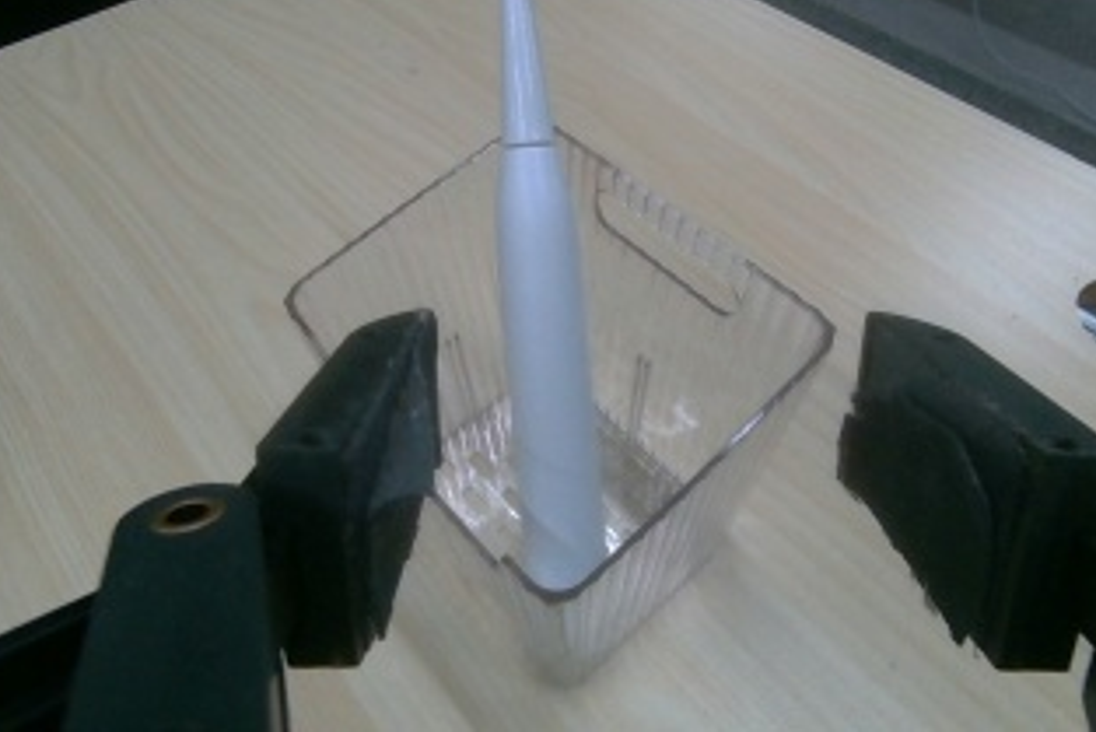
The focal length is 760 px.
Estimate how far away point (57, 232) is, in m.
0.358
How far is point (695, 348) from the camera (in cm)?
22.3
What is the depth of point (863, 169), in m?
0.380
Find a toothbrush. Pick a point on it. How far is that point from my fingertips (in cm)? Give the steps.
Where the fingertips would meet: at (636, 355), depth ≈ 11.2 cm
Toothbrush: at (558, 467), depth ≈ 21.1 cm
Ahead = object depth - fingertip depth = 21.1 - 11.2 = 9.9 cm
Right of the fingertips ≈ -1.4 cm
Down from the fingertips ≈ 3.7 cm
Total distance = √(ahead² + right² + down²) = √(9.9² + (-1.4)² + 3.7²) = 10.7 cm
